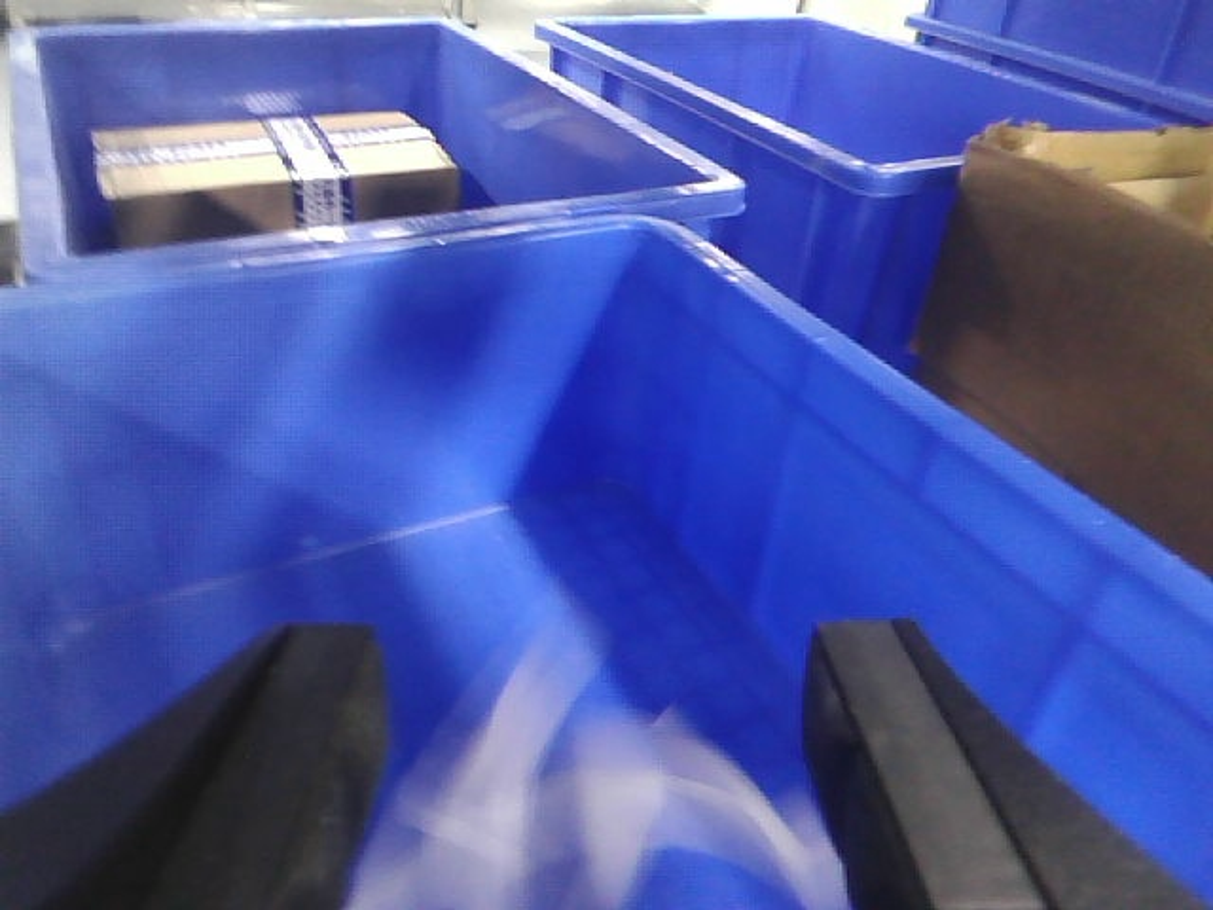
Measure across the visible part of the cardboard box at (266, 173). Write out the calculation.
Real size ≈ 24.8 cm
Edges: (102, 190), (447, 156)
Apparent size = √((447 − 102)² + (190 − 156)²) = 347 px
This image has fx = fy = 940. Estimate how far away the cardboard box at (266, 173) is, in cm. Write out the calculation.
Distance from the camera = focal length × real size / apparent size = 940 × 24.8 / 347 = 67.2 cm
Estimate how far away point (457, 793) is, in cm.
36.7
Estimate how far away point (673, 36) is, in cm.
94.8
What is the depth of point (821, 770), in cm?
10.1
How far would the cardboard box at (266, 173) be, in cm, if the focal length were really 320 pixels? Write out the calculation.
Distance from the camera = focal length × real size / apparent size = 320 × 24.8 / 347 = 22.9 cm
